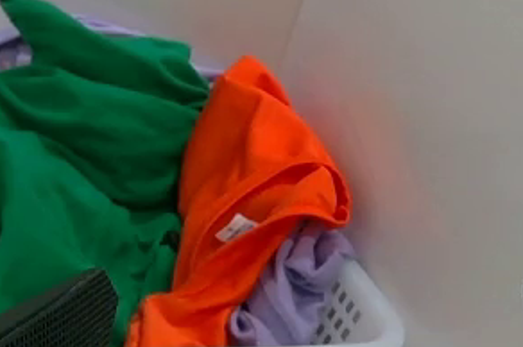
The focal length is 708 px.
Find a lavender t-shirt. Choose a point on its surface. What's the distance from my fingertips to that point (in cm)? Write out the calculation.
Where the fingertips would meet: at (318, 282), depth: about 14.9 cm
Lavender t-shirt: at (289, 288), depth: about 45.9 cm
Forward = object depth - fingertip depth = 45.9 - 14.9 = 31.0 cm
Right of the fingertips: about -2.9 cm
Down from the fingertips: about 4.5 cm
Total distance = sqrt(forward^2 + right^2 + down^2) = sqrt(31.0^2 + (-2.9)^2 + 4.5^2) = 31.5 cm
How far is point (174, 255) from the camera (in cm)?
49.7
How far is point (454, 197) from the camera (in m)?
0.42
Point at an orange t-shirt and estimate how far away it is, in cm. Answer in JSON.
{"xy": [251, 186], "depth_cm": 47.0}
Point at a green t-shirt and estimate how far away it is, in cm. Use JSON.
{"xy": [54, 167], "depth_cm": 44.6}
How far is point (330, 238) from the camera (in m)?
0.47
